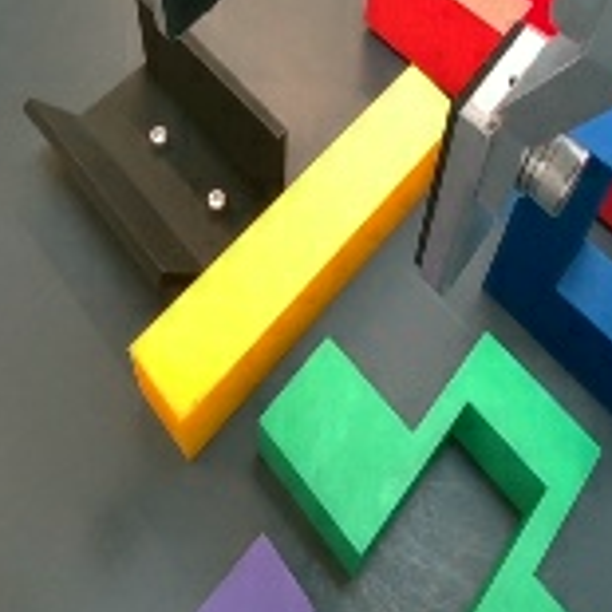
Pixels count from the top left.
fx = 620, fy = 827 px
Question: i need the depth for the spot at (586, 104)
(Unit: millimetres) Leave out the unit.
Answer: 100

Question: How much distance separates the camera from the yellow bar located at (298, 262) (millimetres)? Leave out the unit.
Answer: 294

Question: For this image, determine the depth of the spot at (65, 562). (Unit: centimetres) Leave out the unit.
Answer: 27.2

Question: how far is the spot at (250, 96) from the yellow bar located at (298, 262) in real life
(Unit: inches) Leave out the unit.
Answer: 3.0

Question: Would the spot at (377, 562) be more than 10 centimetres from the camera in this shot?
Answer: Yes

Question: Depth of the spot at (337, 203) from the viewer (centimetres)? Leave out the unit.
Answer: 30.8

